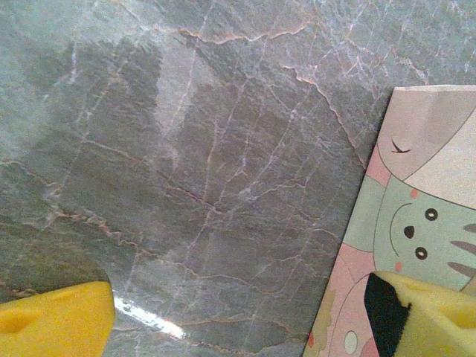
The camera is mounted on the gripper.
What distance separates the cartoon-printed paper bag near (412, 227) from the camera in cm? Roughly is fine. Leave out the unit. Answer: 10
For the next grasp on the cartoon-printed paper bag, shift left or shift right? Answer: right
